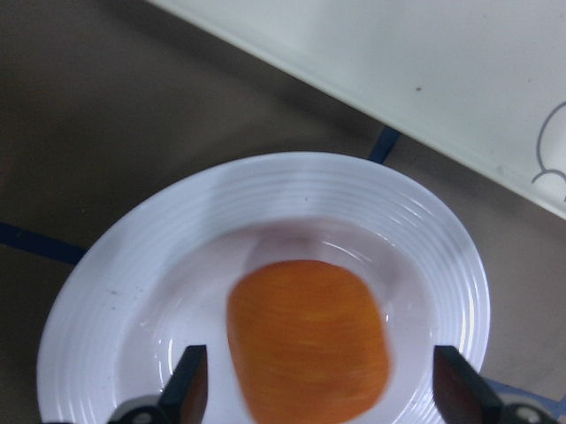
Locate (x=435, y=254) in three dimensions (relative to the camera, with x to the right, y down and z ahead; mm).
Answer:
(79, 23, 218)

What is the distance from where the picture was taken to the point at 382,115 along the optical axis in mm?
208

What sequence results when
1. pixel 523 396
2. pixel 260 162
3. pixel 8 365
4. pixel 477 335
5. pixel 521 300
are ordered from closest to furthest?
pixel 260 162 < pixel 8 365 < pixel 477 335 < pixel 521 300 < pixel 523 396

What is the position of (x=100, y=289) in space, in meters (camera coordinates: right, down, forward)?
(-0.082, 0.034, 0.179)

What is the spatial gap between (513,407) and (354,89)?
5.79 inches

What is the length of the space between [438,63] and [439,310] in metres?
0.134

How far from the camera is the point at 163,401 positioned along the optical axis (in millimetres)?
113

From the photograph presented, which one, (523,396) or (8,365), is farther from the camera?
(523,396)

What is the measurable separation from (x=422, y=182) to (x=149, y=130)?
145mm

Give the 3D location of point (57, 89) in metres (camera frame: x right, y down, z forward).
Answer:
(-0.098, -0.052, 0.174)

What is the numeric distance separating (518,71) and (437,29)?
5.5cm

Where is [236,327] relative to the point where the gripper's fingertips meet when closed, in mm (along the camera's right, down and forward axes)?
(-37, -1, 41)

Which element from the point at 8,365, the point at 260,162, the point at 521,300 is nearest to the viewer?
the point at 260,162

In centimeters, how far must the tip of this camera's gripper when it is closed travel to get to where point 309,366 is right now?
3.1

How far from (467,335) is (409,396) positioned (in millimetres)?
52

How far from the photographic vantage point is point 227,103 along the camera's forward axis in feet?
0.629

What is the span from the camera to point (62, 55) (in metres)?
0.171

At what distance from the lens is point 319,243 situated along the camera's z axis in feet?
0.697

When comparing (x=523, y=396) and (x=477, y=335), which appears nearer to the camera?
(x=477, y=335)

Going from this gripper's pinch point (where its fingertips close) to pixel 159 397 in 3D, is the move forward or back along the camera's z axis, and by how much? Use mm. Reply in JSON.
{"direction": "back", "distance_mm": 46}

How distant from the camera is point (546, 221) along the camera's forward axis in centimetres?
25.4

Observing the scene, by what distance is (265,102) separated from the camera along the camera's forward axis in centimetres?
19.5

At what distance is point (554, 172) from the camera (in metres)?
0.244

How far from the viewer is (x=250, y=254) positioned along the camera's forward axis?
207mm

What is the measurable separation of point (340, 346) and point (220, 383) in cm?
8.0

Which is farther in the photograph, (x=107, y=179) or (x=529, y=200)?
(x=529, y=200)

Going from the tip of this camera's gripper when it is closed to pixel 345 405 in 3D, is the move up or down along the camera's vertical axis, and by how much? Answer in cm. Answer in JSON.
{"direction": "down", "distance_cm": 3.5}
